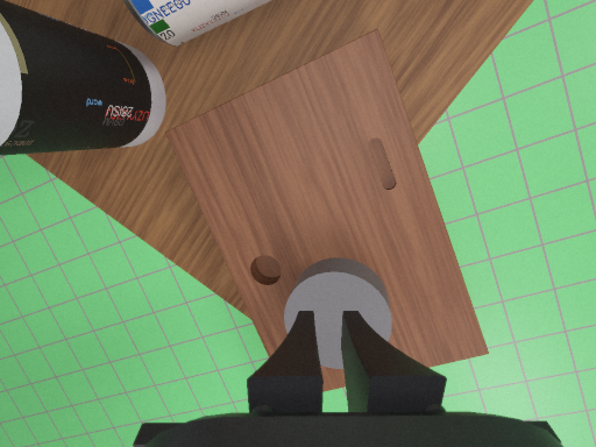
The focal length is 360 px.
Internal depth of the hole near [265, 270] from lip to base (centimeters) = 1.1 centimeters
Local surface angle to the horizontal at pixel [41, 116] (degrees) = 90°
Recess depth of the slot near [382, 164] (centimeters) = 0.3 centimeters
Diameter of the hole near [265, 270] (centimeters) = 1.8 centimeters
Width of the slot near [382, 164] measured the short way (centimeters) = 0.7 centimeters
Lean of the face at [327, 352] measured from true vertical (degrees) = 90°
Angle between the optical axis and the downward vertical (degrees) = 18°
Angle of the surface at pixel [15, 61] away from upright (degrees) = 1°
